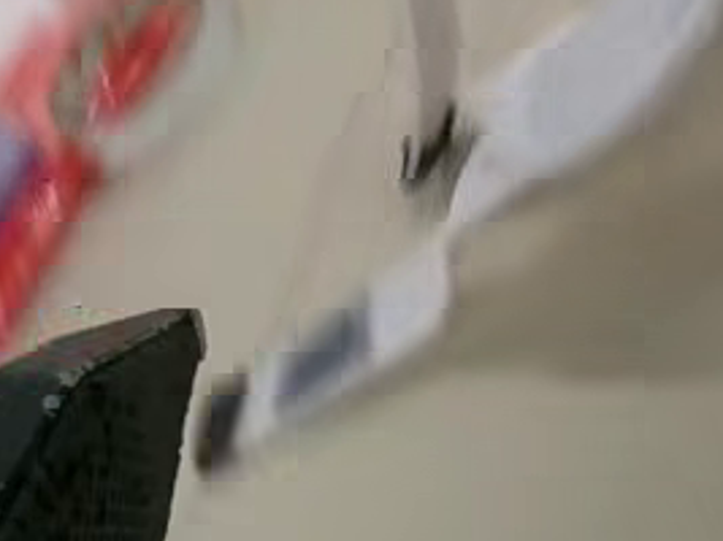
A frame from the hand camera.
the point at column 418, row 101 z distance from camera	294 millimetres
closest between the point at column 4, row 182 and the point at column 31, row 380	the point at column 31, row 380
the point at column 104, row 82 camera range	480 millimetres
the point at column 429, row 296 camera depth	242 millimetres
depth to the point at column 23, row 185	472 millimetres
the point at column 594, row 293 camera distance	200 millimetres
distance the point at column 4, row 182 to the point at column 104, row 82	61 millimetres
